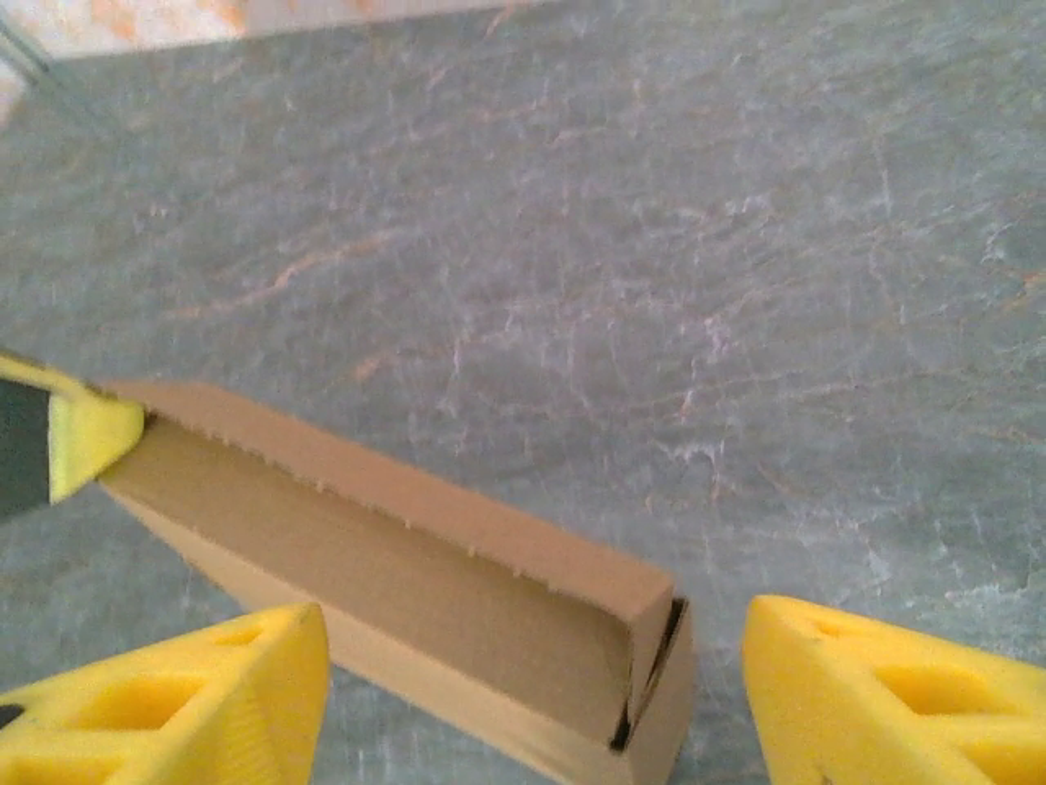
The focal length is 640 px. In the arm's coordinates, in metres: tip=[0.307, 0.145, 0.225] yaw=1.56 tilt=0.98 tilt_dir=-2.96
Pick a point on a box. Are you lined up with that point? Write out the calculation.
Box: at (540, 638)
Going straight down, the gripper lands at: (614, 669)
Offset right in the picture ≈ -0.018 m
Offset up in the picture ≈ 0.008 m
Picture right, in the arm's axes = (cos(yaw), sin(yaw)) = (cos(1.56), sin(1.56)) = (0.011, 1.000)
Picture up, in the arm's axes = (-sin(yaw), cos(yaw)) = (-1.000, 0.011)
Move = offset right × picture right + offset up × picture up = -0.018 × (0.011, 1.000) + 0.008 × (-1.000, 0.011) = (-0.008, -0.018) m
Goal = tip + move = (0.307, 0.145) + (-0.008, -0.018) = (0.299, 0.127) m
Length of the move = √((-0.008)² + (-0.018)²) = 0.01970 m
Lined up (within 0.02 m)? 0.01970 < 0.02, so yes
